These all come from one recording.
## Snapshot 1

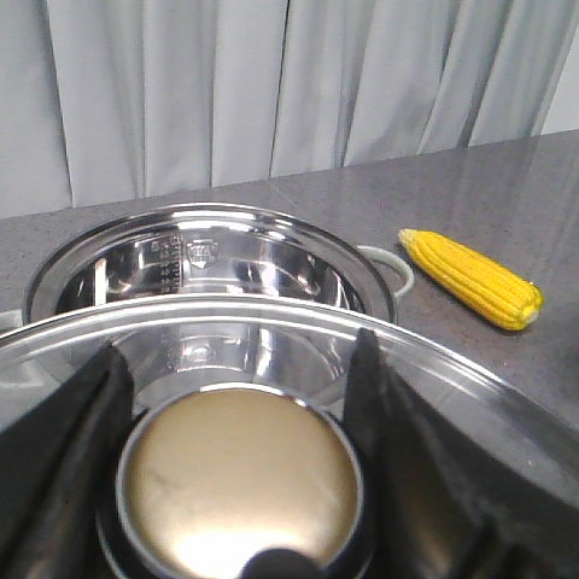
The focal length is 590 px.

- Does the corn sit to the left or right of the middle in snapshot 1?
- Right.
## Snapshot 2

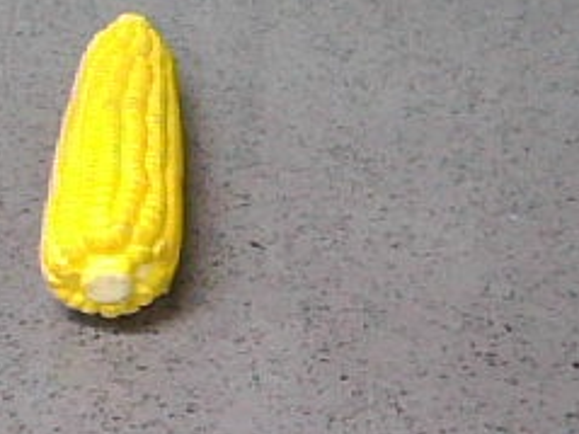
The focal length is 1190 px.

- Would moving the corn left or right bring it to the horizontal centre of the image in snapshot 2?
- Right.
